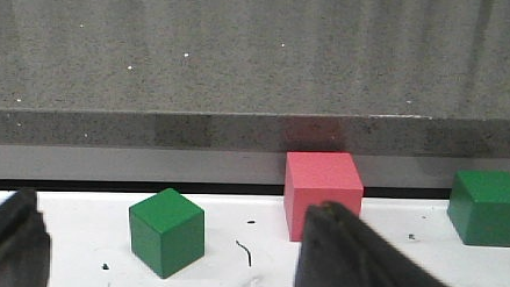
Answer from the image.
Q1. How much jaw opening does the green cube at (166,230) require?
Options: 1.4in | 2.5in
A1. 2.5in

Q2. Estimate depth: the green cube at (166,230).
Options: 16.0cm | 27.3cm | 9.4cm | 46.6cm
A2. 46.6cm

